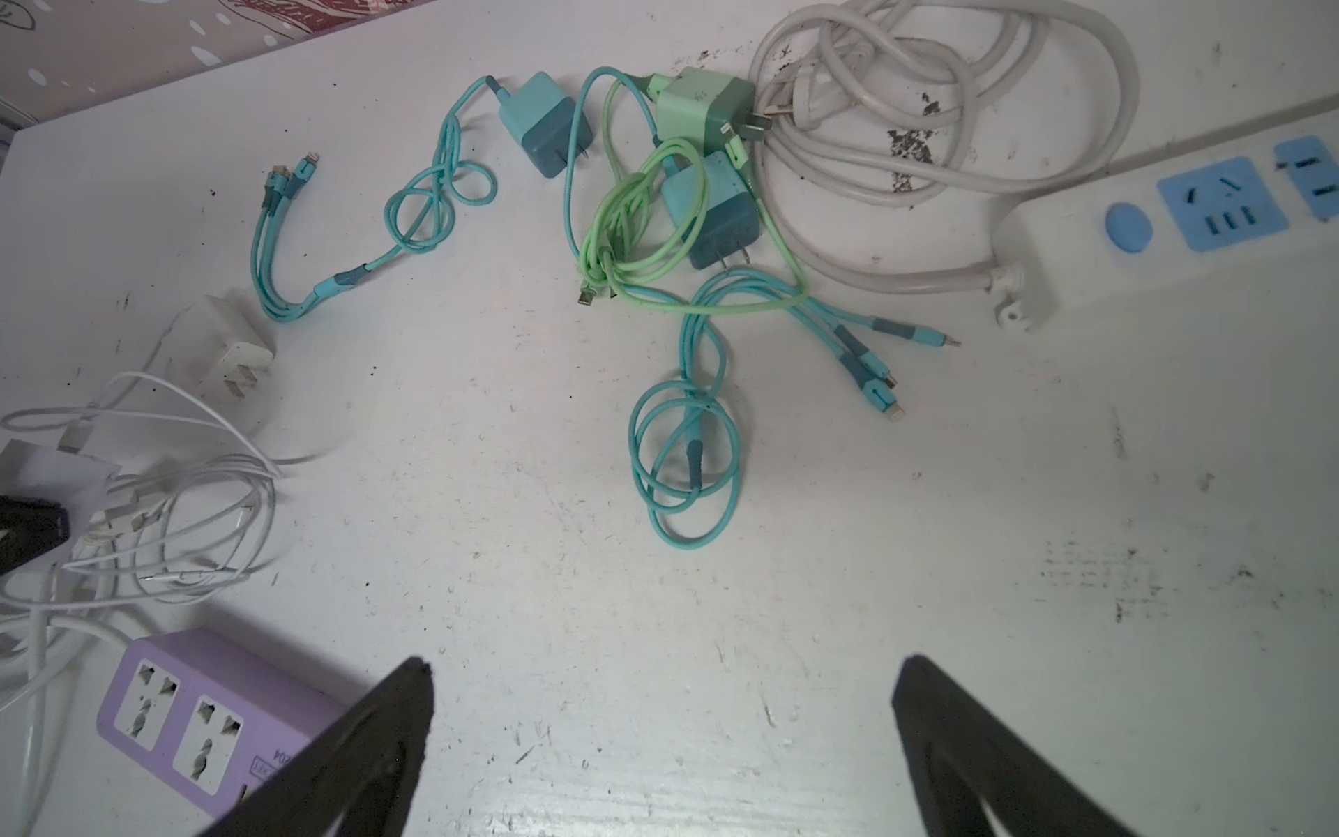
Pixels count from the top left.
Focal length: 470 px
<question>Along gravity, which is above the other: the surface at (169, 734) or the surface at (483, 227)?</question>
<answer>The surface at (169, 734).</answer>
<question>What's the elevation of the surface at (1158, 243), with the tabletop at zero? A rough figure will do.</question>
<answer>0.03 metres.</answer>
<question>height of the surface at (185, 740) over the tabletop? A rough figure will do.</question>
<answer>0.03 metres.</answer>
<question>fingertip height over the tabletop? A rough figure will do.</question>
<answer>0.14 metres.</answer>
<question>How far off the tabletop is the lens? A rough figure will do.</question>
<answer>0.24 metres.</answer>
